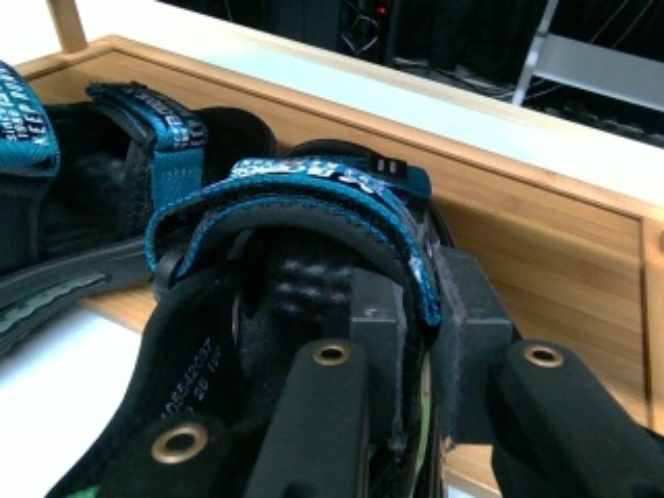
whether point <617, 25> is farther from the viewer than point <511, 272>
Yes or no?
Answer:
yes
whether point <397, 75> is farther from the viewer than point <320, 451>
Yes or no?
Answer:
yes
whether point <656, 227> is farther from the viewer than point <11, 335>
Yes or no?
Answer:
yes
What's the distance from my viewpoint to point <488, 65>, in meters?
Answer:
2.149
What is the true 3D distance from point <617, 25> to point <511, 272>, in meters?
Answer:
1.963
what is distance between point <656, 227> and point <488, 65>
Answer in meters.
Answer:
2.162
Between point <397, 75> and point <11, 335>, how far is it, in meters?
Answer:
0.399
